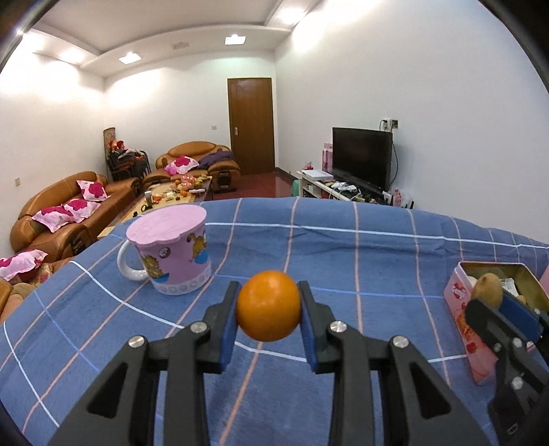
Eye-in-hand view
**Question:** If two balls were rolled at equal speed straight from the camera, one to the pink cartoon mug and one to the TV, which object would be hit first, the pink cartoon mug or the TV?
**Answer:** the pink cartoon mug

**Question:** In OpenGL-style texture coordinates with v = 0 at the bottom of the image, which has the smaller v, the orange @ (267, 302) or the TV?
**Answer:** the orange

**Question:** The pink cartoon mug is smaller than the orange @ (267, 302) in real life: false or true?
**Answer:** false

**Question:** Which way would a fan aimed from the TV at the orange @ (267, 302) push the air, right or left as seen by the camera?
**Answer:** left

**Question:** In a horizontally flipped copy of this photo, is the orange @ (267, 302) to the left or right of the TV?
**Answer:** right

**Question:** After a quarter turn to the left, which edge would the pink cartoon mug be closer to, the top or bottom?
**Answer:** bottom

